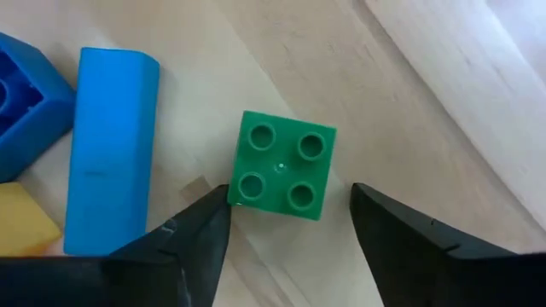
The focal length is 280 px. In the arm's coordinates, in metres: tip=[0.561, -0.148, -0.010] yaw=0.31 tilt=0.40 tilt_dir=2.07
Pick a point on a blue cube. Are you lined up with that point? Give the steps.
Blue cube: at (25, 97)
Where the gripper would land: (298, 198)
Offset right in the picture ≈ -0.087 m
Offset up in the picture ≈ 0.035 m
Picture right, in the arm's axes = (cos(yaw), sin(yaw)) = (cos(0.31), sin(0.31)) = (0.952, 0.305)
Picture up, in the arm's axes = (-sin(yaw), cos(yaw)) = (-0.305, 0.952)
Move = offset right × picture right + offset up × picture up = -0.087 × (0.952, 0.305) + 0.035 × (-0.305, 0.952) = (-0.093, 0.007) m
New position = tip + move = (0.561, -0.148) + (-0.093, 0.007) = (0.468, -0.141) m
Length of the move = √((-0.093)² + 0.007²) = 0.093 m
Lined up (within 0.02 m)? 0.093 ≥ 0.02, so no
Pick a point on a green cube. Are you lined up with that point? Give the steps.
Green cube: at (284, 165)
Where the gripper would land: (298, 198)
Offset right in the picture ≈ -0.004 m
Offset up in the picture ≈ 0.014 m
Picture right, in the arm's axes = (cos(yaw), sin(yaw)) = (cos(0.31), sin(0.31)) = (0.952, 0.305)
Picture up, in the arm's axes = (-sin(yaw), cos(yaw)) = (-0.305, 0.952)
Move = offset right × picture right + offset up × picture up = -0.004 × (0.952, 0.305) + 0.014 × (-0.305, 0.952) = (-0.008, 0.012) m
New position = tip + move = (0.561, -0.148) + (-0.008, 0.012) = (0.553, -0.136) m
Length of the move = √((-0.008)² + 0.012²) = 0.014 m
Lined up (within 0.02 m)? 0.014 < 0.02, so yes
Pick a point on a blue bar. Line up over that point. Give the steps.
Blue bar: at (112, 149)
Where the gripper would land: (298, 198)
Offset right in the picture ≈ -0.059 m
Offset up in the picture ≈ 0.019 m
Picture right, in the arm's axes = (cos(yaw), sin(yaw)) = (cos(0.31), sin(0.31)) = (0.952, 0.305)
Picture up, in the arm's axes = (-sin(yaw), cos(yaw)) = (-0.305, 0.952)
Move = offset right × picture right + offset up × picture up = -0.059 × (0.952, 0.305) + 0.019 × (-0.305, 0.952) = (-0.062, 0.000) m
New position = tip + move = (0.561, -0.148) + (-0.062, 0.000) = (0.499, -0.148) m
Length of the move = √((-0.062)² + 0.000²) = 0.062 m
Lined up before moving (within 0.02 m)? 0.062 ≥ 0.02, so no
